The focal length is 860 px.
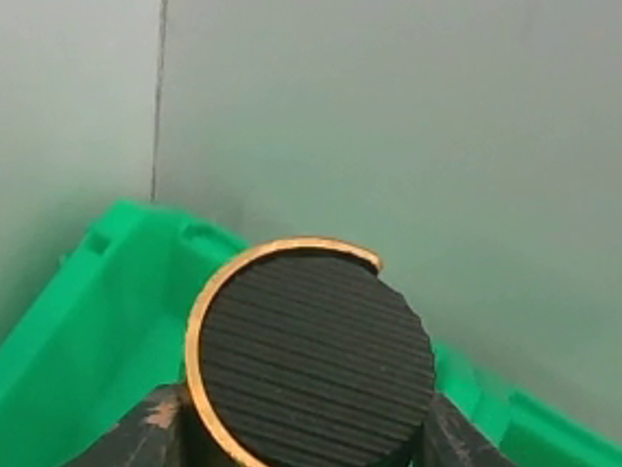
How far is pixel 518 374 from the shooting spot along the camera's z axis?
12.65 inches

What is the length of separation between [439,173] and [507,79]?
4.3 centimetres

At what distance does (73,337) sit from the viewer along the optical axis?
24.3 cm

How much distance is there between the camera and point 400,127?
0.870 feet

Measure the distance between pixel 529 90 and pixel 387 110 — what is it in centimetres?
4.5

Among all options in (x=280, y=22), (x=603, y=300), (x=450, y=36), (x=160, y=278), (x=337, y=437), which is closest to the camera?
(x=337, y=437)

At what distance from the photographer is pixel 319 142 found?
0.935 ft

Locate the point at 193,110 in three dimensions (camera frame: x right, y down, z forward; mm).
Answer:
(-41, -42, 302)

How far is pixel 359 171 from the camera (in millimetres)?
286

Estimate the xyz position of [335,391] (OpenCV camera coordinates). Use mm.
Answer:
(4, 23, 125)

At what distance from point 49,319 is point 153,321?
0.09 meters

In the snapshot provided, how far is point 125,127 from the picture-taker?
0.954 feet

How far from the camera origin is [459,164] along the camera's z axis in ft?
0.87

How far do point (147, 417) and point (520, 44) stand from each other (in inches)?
5.87

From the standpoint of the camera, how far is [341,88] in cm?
26.5

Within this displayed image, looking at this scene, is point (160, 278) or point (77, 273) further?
point (160, 278)

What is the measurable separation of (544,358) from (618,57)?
0.421 ft

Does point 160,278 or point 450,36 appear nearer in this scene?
point 450,36

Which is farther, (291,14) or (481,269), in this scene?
(481,269)

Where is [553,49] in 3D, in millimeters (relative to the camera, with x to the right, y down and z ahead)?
(62, -47, 224)

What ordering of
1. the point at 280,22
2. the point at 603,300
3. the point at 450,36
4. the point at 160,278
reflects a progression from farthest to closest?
the point at 160,278
the point at 603,300
the point at 280,22
the point at 450,36

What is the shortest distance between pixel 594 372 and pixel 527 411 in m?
0.03

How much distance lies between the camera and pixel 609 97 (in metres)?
0.23
